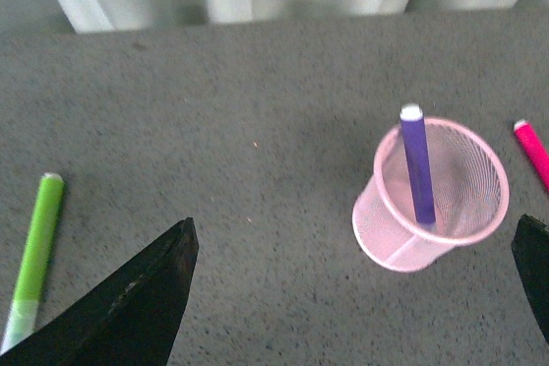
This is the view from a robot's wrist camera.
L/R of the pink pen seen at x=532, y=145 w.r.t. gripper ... right
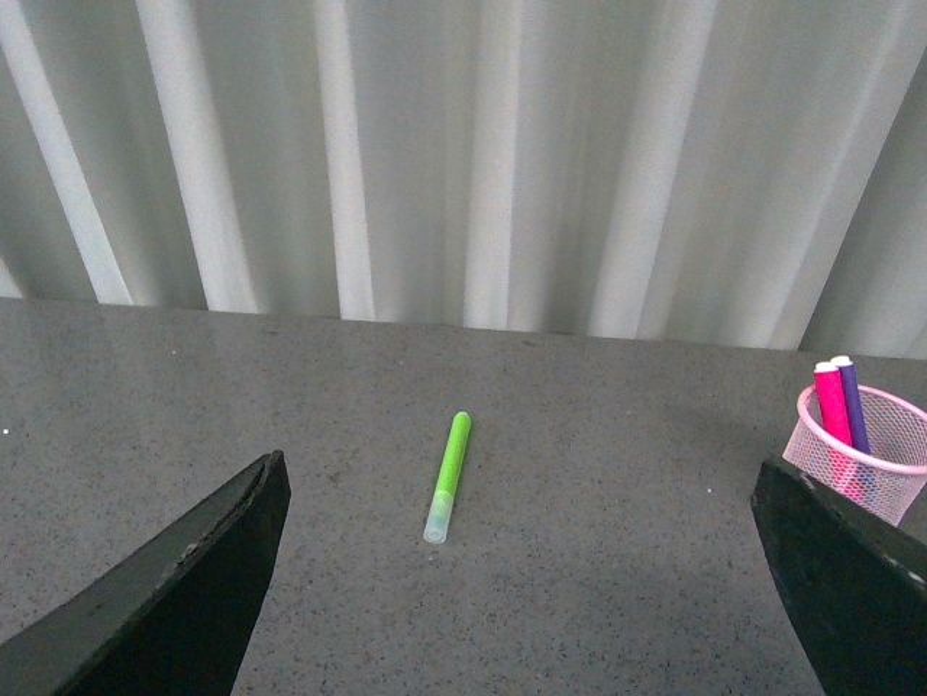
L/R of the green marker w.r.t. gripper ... left
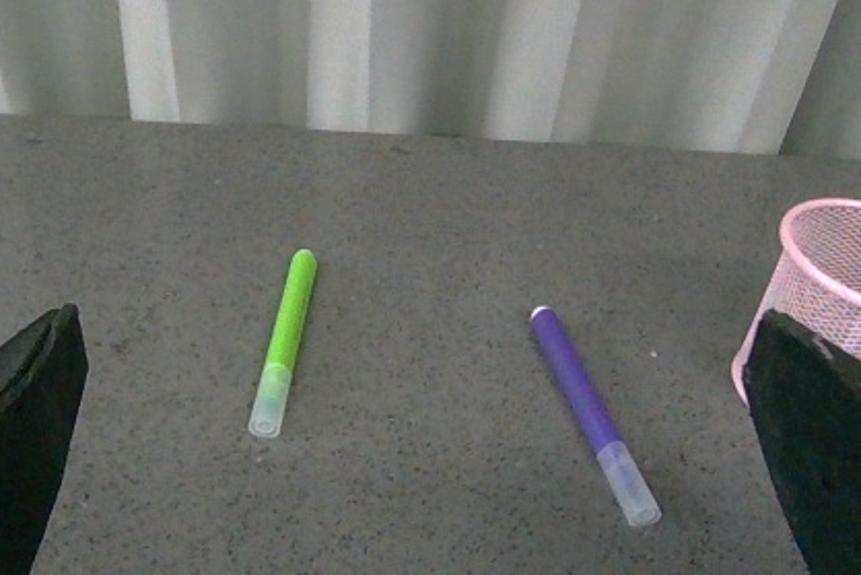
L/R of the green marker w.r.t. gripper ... left
